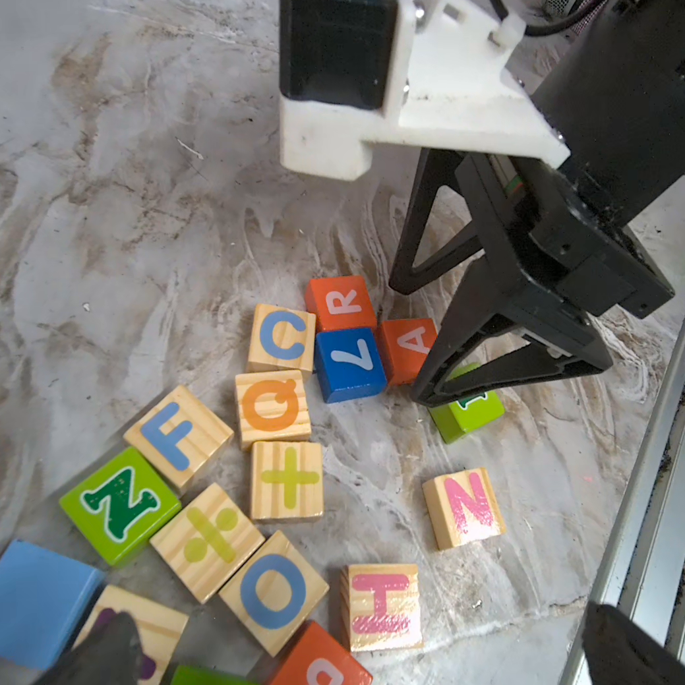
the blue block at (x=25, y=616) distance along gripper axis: 3.2 centimetres.
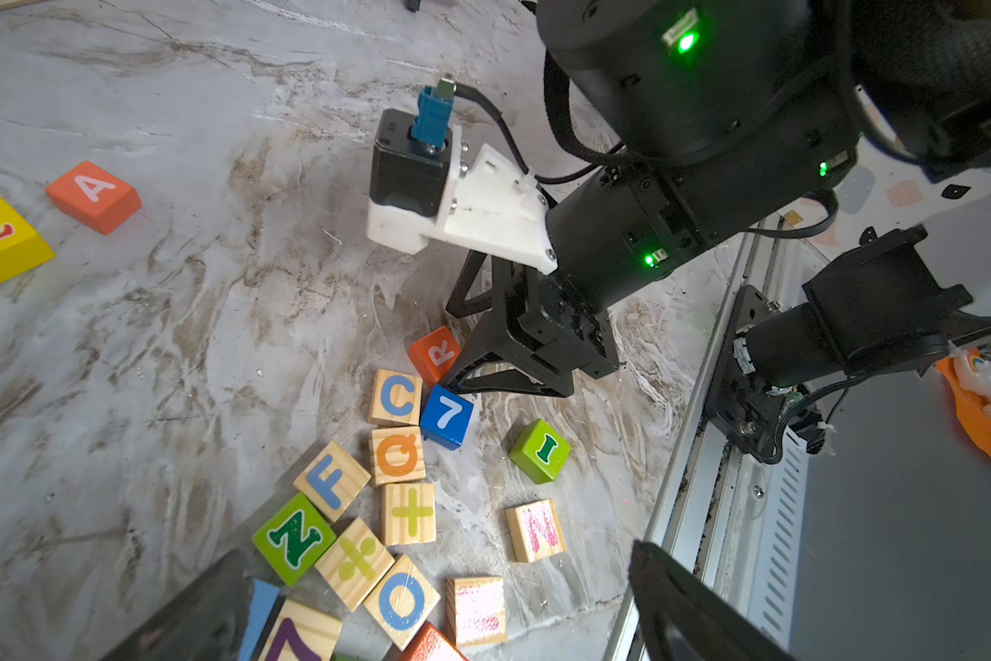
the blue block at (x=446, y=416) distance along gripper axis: 13.5 centimetres.
